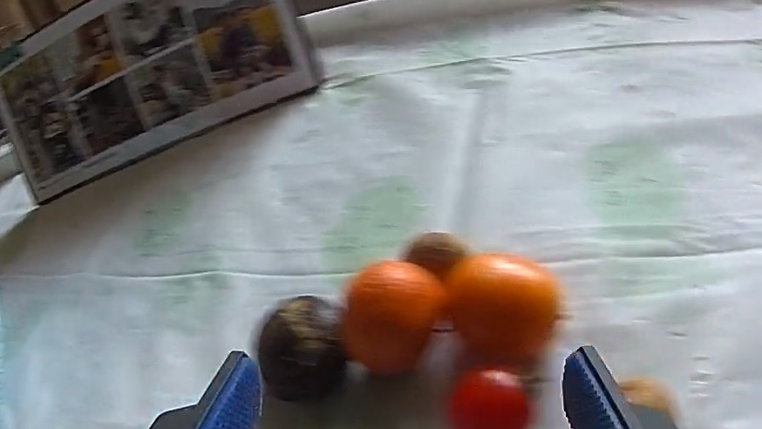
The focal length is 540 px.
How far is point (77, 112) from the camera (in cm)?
38.9
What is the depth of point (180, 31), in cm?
37.6
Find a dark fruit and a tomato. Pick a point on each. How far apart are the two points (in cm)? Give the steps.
Dark fruit: pixel (301, 347), depth ≈ 18.7 cm
Tomato: pixel (487, 408), depth ≈ 15.2 cm
Difference in the image plane ≈ 6.3 cm
Depth difference = 18.7 - 15.2 = 3.5 cm
Straight-line distance = sqrt(difference in the image plane^2 + depth difference^2) = sqrt(6.3^2 + 3.5^2) = 7.2 cm
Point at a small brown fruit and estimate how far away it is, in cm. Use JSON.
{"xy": [435, 250], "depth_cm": 20.6}
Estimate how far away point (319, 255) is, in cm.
25.6
